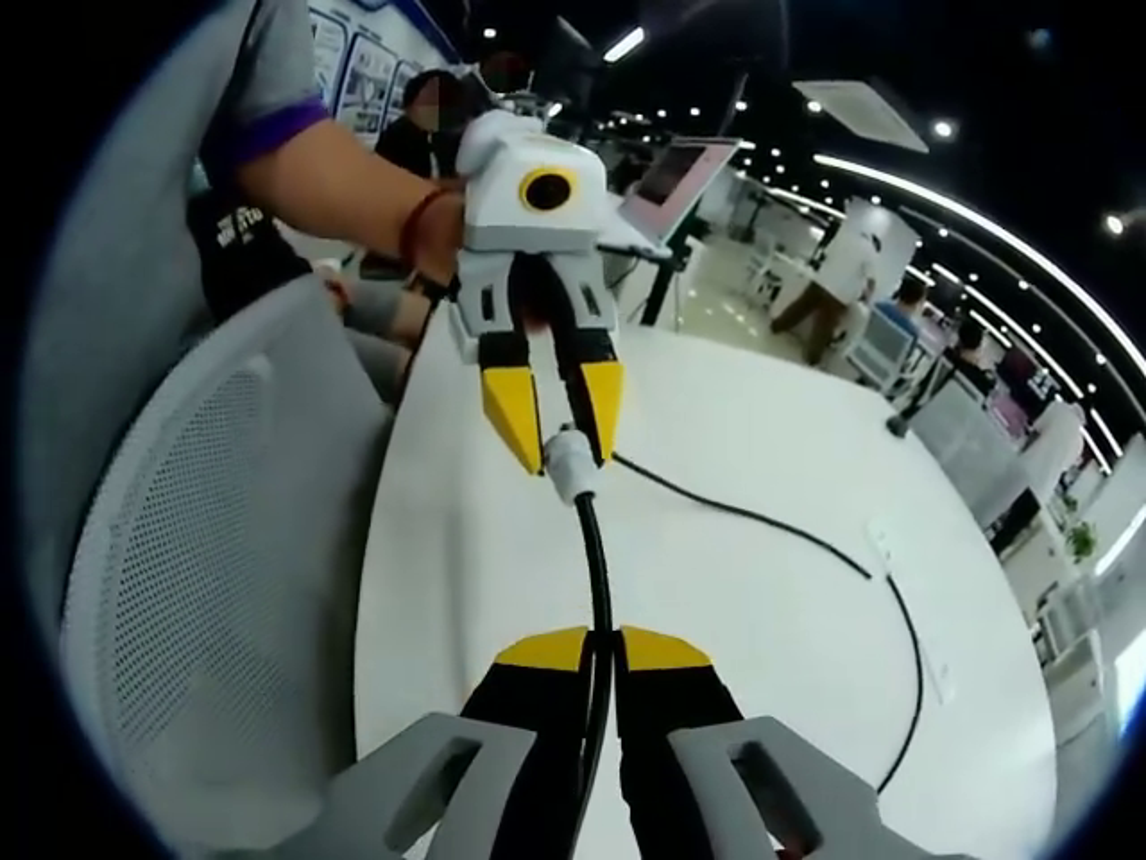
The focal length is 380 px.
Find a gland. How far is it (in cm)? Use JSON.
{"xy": [570, 477], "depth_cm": 14.9}
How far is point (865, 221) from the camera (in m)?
3.640
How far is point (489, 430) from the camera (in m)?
0.375
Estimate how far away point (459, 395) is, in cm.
40.1
